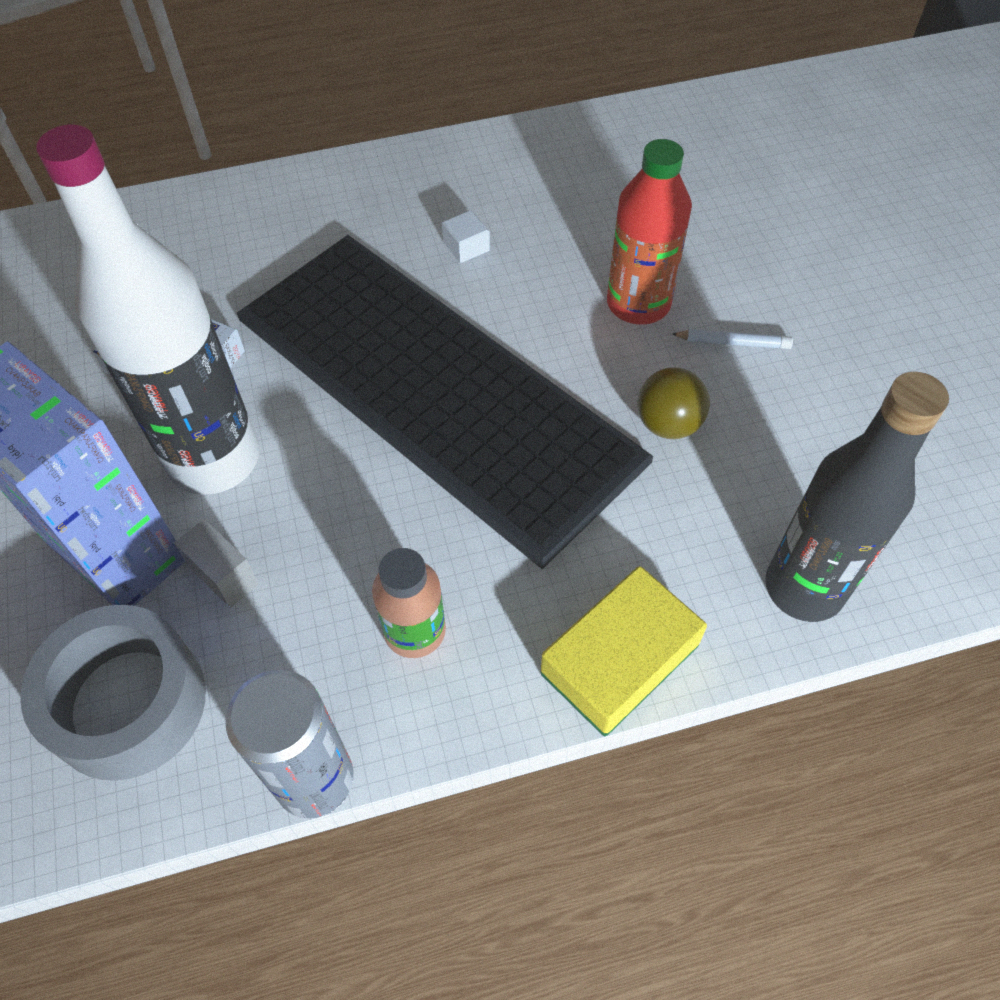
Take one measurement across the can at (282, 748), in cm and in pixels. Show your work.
Actual size ≈ 5.0 cm
Edges: (249, 766), (332, 724)
Size in the image = √((332 − 249)² + (766 − 724)²) = 93 px
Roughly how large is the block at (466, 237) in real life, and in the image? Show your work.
Actual size ≈ 3.8 cm
Edges: (457, 216), (474, 256)
Size in the image = √((474 − 457)² + (256 − 216)²) = 43 px
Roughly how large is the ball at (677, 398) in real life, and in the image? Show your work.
Actual size ≈ 5.5 cm
Edges: (648, 429), (698, 378)
Size in the image = √((698 − 648)² + (429 − 378)²) = 71 px
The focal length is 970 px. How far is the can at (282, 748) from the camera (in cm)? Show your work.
Distance = focal length × actual size / size in the image = 970 × 5.0 / 93 = 52.2 cm
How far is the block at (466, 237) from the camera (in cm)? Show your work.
Distance = focal length × actual size / size in the image = 970 × 3.8 / 43 = 85.7 cm
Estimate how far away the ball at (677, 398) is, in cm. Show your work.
Distance = focal length × actual size / size in the image = 970 × 5.5 / 71 = 75.1 cm
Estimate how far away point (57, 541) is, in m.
0.635
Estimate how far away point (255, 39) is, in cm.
250.1
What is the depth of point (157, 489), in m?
0.762
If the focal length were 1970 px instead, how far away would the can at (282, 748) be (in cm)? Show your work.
Distance = focal length × actual size / size in the image = 1970 × 5.0 / 93 = 105.9 cm
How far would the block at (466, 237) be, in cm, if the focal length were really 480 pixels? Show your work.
Distance = focal length × actual size / size in the image = 480 × 3.8 / 43 = 42.4 cm
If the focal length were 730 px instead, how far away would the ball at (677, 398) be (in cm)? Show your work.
Distance = focal length × actual size / size in the image = 730 × 5.5 / 71 = 56.5 cm
